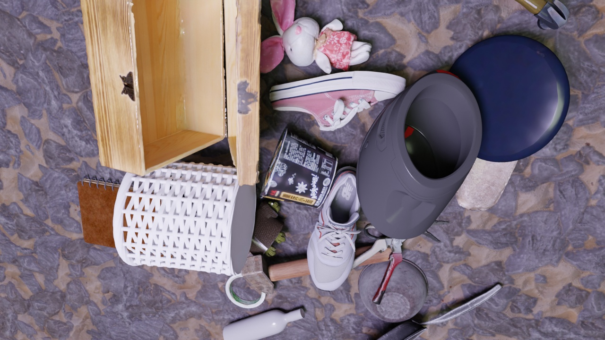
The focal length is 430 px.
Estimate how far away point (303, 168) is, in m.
0.742
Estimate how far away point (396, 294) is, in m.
0.856
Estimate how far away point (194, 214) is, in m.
0.879
